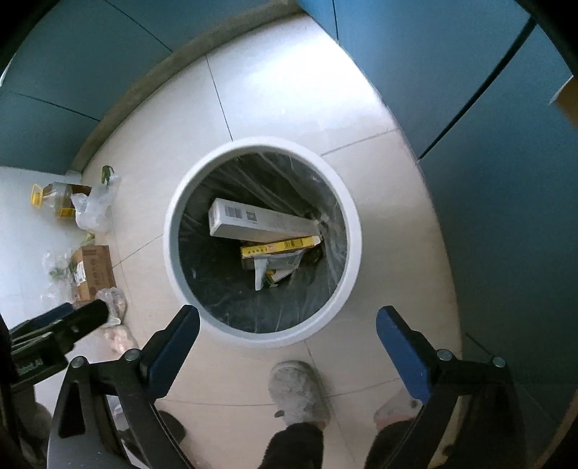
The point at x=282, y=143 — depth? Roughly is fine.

About 9 in from the camera.

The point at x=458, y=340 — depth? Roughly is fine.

About 15 in from the camera.

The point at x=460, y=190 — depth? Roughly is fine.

About 9 in from the camera.

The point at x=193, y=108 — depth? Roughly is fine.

About 22 in from the camera.

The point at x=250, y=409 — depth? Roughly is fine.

About 21 in from the camera.

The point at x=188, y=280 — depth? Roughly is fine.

About 11 in from the camera.

